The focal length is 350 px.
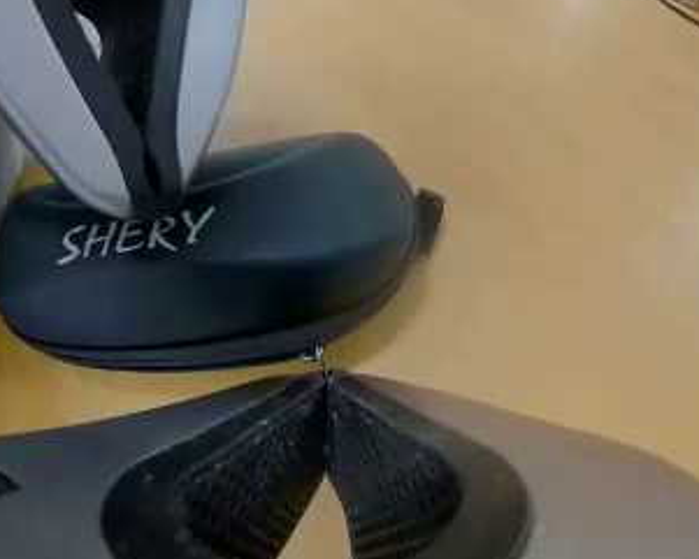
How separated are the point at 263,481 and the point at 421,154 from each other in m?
0.15

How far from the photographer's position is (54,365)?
0.13 meters

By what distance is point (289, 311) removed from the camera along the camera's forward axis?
9.4 centimetres

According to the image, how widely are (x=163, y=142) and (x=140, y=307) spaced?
0.05m

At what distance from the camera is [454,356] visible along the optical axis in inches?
5.08

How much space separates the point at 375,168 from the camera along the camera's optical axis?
4.07 inches

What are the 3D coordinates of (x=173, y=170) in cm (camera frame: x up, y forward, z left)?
(2.4, 7.3, 4.1)

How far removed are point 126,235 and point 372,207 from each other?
0.230 ft

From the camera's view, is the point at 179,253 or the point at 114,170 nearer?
the point at 114,170

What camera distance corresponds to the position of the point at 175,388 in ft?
0.41

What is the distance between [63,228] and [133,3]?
0.07m

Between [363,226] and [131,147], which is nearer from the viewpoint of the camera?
[131,147]

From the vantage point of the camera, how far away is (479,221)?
0.485 feet

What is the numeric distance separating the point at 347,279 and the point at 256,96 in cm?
14.7

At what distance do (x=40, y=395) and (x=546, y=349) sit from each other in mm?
210

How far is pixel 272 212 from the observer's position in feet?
0.29

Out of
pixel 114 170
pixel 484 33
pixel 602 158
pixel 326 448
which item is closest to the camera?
pixel 114 170

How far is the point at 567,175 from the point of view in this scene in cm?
15.5

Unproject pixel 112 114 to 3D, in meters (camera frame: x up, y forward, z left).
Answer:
(0.033, 0.058, 0.050)

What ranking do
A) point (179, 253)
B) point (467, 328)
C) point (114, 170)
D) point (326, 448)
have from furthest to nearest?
point (467, 328)
point (326, 448)
point (179, 253)
point (114, 170)

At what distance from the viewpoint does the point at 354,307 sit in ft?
0.33

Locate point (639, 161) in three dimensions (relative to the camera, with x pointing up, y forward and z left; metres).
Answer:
(0.057, 0.157, -0.162)

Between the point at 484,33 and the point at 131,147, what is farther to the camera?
the point at 484,33
